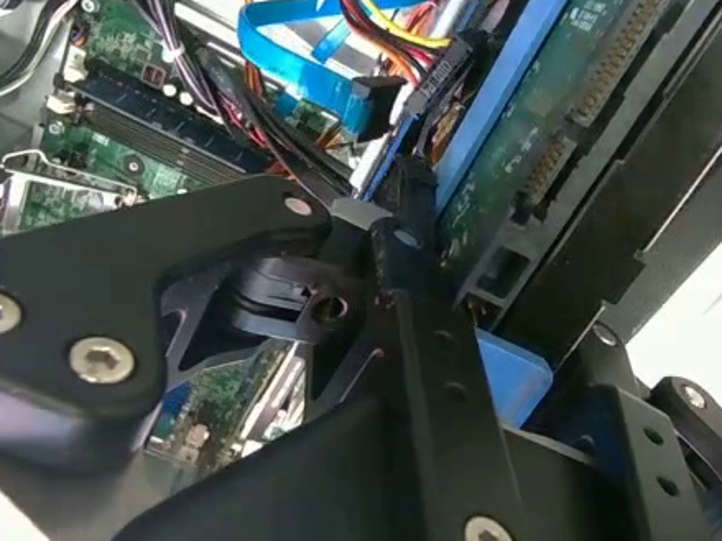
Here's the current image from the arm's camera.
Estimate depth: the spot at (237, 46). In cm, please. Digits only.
34.2
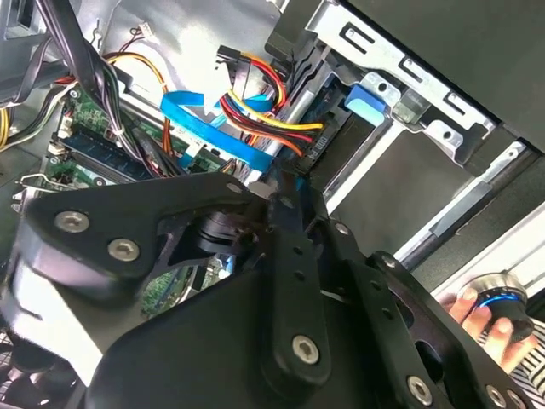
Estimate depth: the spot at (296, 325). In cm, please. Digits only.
6.6
